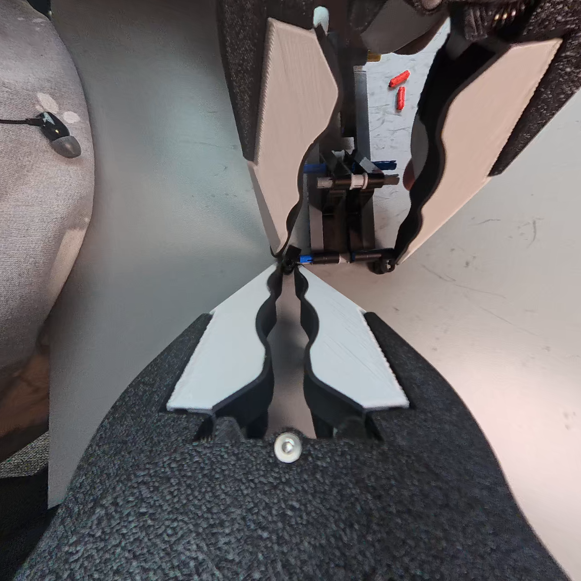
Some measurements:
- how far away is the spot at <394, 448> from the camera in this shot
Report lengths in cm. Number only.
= 5.2
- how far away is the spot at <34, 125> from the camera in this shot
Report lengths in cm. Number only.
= 12.9
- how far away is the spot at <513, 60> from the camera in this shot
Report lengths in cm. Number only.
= 6.8
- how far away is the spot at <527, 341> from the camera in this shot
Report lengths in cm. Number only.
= 15.9
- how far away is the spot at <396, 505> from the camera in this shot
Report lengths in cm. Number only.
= 4.4
